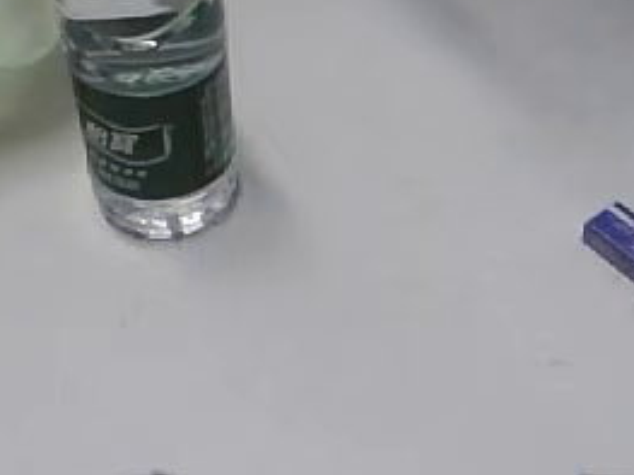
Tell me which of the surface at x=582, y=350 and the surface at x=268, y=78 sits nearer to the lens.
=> surface at x=582, y=350
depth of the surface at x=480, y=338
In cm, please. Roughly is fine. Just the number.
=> 44
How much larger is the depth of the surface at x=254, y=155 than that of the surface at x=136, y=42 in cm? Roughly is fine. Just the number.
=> 11
